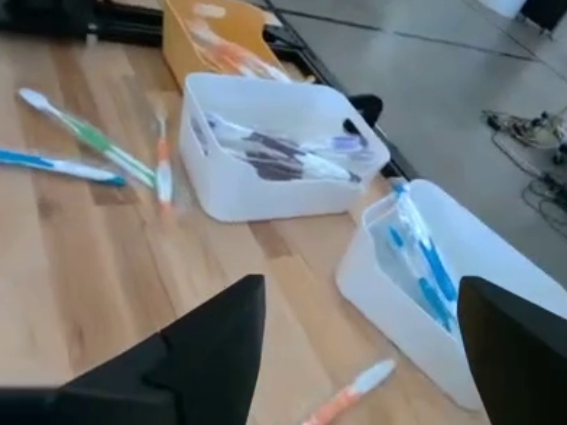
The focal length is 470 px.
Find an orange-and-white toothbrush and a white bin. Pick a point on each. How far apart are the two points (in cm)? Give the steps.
Orange-and-white toothbrush: at (378, 373), depth ~ 39.2 cm
White bin: at (304, 110), depth ~ 55.5 cm
Gap in the image plane ~ 26.3 cm
Depth gap = 55.5 - 39.2 = 16.3 cm
Total distance = sqrt(gap in the image plane**2 + depth gap**2) = sqrt(26.3**2 + 16.3**2) = 30.9 cm
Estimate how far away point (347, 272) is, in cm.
43.6
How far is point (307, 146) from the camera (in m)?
0.491
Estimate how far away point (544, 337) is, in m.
0.074
